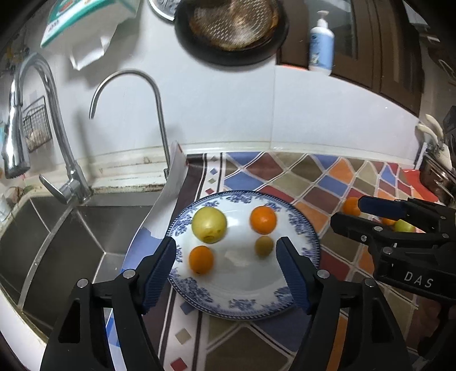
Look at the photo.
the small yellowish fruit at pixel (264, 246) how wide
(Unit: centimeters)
2.4 centimetres
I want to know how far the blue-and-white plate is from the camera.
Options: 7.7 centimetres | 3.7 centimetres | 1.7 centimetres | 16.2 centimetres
16.2 centimetres
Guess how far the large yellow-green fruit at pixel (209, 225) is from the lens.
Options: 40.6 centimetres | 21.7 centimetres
21.7 centimetres
